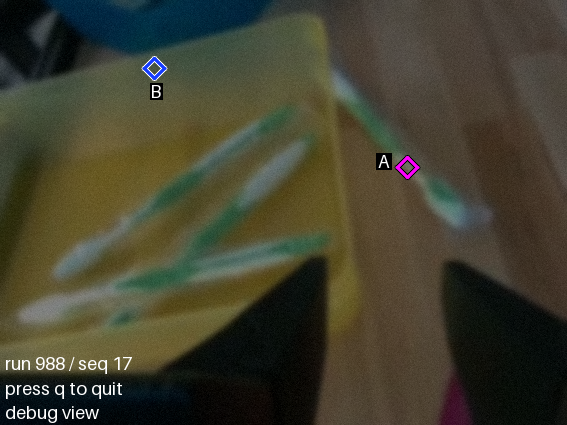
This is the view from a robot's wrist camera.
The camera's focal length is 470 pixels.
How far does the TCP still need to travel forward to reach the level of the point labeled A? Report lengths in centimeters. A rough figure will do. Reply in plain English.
Around 18 centimetres forward.
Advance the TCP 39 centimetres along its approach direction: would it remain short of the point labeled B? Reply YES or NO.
NO.
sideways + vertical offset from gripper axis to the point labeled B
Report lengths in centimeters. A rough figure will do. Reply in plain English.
Move 14 centimetres to the left and 4 centimetres up.
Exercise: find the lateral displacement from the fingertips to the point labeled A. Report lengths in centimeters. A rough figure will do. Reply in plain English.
Estimate: 3 centimetres to the right.
